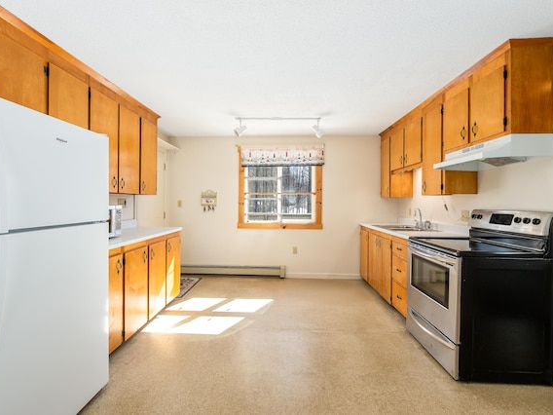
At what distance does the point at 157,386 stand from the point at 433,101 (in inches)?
139

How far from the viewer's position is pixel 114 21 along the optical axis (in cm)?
182

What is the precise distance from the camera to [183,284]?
4259mm

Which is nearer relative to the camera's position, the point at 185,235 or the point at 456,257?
the point at 456,257

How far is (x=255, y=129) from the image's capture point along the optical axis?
4385 millimetres

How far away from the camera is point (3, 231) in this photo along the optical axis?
1.20 metres

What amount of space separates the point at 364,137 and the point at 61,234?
14.3 feet

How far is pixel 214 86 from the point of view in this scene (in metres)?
2.77

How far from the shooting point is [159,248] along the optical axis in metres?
3.06

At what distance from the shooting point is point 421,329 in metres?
2.59

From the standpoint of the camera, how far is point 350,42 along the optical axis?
6.71 ft

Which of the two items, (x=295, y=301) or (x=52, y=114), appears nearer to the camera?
(x=52, y=114)

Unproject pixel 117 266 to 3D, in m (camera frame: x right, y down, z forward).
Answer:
(-1.23, 0.46, 2.30)

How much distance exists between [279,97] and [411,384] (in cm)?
268

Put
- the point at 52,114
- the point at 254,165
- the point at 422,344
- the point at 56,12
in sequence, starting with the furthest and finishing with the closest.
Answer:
the point at 254,165 → the point at 422,344 → the point at 52,114 → the point at 56,12

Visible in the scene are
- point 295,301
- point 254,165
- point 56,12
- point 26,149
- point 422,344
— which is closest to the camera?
point 26,149

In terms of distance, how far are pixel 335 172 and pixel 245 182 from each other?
1472 millimetres

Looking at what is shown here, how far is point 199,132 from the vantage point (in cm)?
464

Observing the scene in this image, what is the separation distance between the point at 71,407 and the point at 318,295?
2874mm

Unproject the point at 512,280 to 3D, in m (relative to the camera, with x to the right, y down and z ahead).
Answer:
(1.60, 0.49, 2.06)

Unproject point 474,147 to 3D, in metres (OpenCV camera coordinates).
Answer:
(1.53, -0.46, 2.35)

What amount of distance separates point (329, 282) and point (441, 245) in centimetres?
247

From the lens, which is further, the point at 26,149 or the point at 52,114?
the point at 52,114
